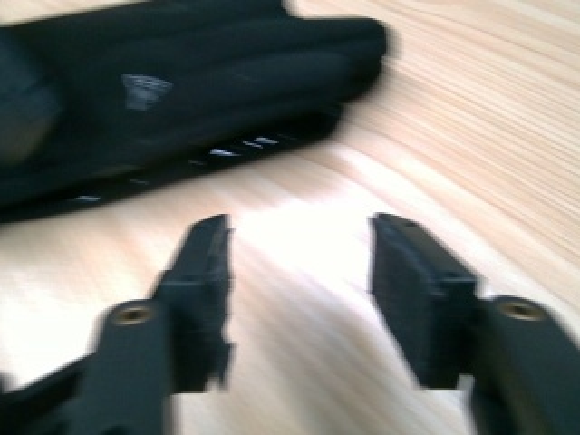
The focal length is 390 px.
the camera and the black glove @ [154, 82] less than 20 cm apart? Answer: Yep
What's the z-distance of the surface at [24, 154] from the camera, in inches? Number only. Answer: 5.2
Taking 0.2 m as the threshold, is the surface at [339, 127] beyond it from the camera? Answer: Nope
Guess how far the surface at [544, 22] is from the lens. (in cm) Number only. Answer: 19.8
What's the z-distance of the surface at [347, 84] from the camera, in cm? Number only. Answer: 16.3
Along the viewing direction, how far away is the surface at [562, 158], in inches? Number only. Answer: 6.0
